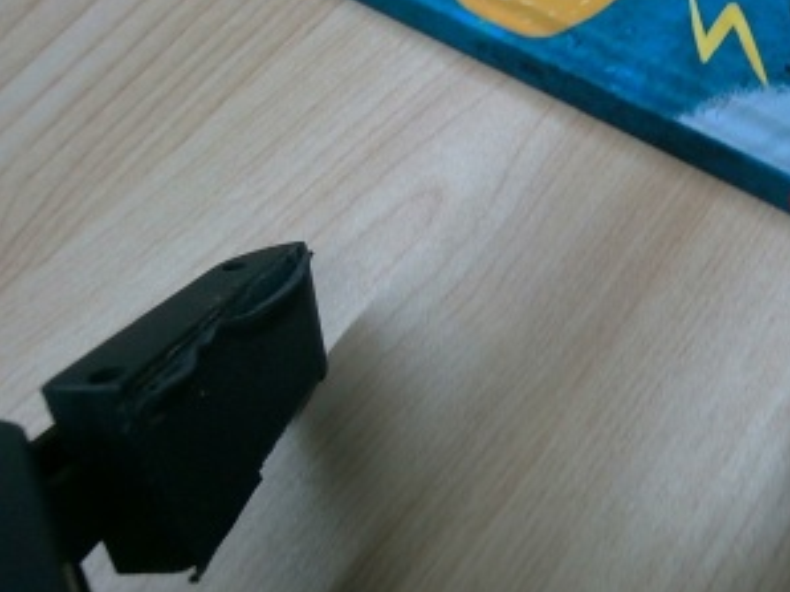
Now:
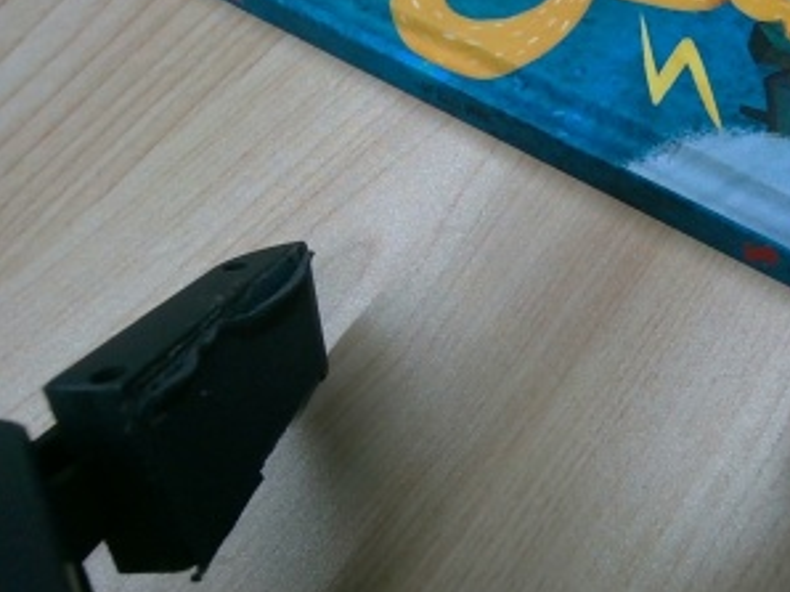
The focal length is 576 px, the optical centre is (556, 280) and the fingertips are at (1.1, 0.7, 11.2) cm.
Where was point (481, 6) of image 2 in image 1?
out of view
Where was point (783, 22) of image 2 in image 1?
out of view
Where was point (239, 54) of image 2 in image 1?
[304, 14]
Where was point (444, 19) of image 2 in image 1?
out of view
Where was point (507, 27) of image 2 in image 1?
out of view
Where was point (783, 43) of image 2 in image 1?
out of view
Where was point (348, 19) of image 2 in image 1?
out of view
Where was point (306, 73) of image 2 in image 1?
[368, 32]
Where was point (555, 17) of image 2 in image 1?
out of view
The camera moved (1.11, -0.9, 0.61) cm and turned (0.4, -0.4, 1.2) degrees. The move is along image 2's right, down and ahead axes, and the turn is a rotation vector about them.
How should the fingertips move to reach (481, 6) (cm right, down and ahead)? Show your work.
Same point in image 1: out of view, so can't triangulate
Depth by eye ≈ 12.0 cm
Right of the camera = (x - centre x) · depth / focal length = (481 - 556) · 12.0 / 576 = -1.6 cm
Down from the camera = (y - centre y) · depth / focal length = (6 - 280) · 12.0 / 576 = -5.7 cm
Offset = (right, down, depth) - fingertips = (-1.6, -5.7, 12.0) - (1.1, 0.7, 11.2) = (-2.7, -6.4, 0.8) cm
Between the fingers? no
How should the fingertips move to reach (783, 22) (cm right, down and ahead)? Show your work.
Same point in image 1: out of view, so can't triangulate
Depth by eye ≈ 12.0 cm
Right of the camera = (x - centre x) · depth / focal length = (783 - 556) · 12.0 / 576 = 4.7 cm
Down from the camera = (y - centre y) · depth / focal length = (22 - 280) · 12.0 / 576 = -5.4 cm
Offset = (right, down, depth) - fingertips = (4.7, -5.4, 12.0) - (1.1, 0.7, 11.2) = (3.6, -6.1, 0.8) cm
Between the fingers? no
